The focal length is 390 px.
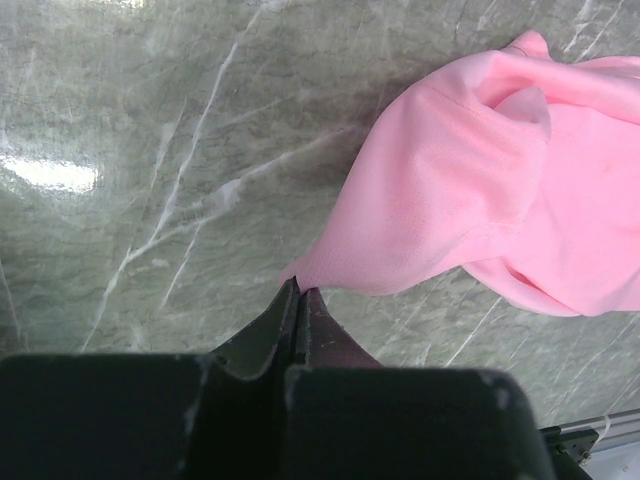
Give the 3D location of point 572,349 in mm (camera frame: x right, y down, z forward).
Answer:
(282, 119, 430)

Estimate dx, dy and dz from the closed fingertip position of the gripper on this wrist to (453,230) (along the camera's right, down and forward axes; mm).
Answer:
(70, -23, 36)

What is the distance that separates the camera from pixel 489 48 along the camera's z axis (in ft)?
0.767

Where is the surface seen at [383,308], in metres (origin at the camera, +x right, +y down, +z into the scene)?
(0.049, 0.050, 0.297)

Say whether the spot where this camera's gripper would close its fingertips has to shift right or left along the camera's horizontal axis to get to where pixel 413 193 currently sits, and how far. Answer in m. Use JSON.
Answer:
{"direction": "right", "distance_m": 0.049}

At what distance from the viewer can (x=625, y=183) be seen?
11.57 inches

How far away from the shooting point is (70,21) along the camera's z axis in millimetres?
161

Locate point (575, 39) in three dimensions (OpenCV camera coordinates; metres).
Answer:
(0.168, -0.133, 0.253)

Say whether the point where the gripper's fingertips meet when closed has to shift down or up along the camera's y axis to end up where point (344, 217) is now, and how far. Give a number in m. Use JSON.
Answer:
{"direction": "up", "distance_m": 0.028}

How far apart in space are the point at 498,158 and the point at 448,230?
0.158ft

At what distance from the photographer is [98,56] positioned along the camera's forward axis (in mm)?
169

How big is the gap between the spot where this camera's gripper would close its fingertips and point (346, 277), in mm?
19

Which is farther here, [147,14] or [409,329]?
[409,329]

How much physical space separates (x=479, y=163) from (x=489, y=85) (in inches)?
2.05

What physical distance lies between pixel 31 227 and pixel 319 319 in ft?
0.548

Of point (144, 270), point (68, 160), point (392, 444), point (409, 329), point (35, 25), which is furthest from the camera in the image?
point (409, 329)

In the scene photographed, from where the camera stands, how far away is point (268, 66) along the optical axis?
0.641ft

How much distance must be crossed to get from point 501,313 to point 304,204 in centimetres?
22.8

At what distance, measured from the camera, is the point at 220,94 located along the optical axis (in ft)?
0.634

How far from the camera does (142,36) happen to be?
172mm

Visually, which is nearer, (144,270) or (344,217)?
(344,217)

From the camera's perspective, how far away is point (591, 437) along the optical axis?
0.539 meters

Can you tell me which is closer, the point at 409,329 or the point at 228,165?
the point at 228,165

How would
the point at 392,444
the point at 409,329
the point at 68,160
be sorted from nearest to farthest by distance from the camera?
1. the point at 392,444
2. the point at 68,160
3. the point at 409,329

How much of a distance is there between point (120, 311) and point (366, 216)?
0.155 meters

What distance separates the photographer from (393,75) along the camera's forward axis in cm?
22.0

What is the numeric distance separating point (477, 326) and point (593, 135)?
0.581ft
